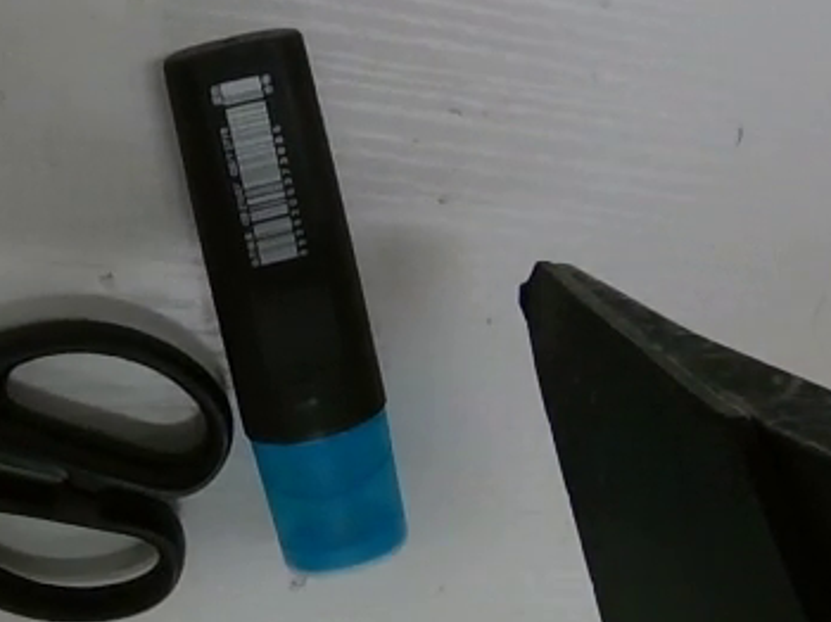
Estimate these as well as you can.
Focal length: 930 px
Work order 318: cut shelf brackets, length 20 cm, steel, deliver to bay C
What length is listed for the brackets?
20 cm

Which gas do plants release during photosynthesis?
Oxygen

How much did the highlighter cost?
Can't tell from the photo.

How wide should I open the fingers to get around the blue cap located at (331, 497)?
about 2.5 centimeters

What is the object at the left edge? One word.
Scissors

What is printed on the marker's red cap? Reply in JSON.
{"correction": "the cap is blue, not red", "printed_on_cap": "nothing visible"}

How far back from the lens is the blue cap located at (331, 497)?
about 17.2 centimeters

